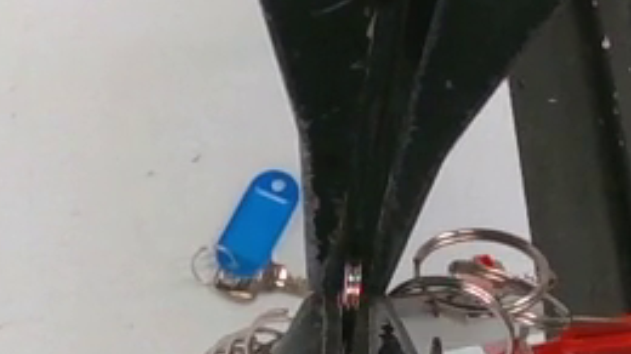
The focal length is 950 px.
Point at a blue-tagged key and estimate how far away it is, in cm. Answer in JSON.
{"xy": [265, 209], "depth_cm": 38.7}
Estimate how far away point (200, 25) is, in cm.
42.8
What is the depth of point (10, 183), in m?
0.41
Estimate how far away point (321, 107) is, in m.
0.12
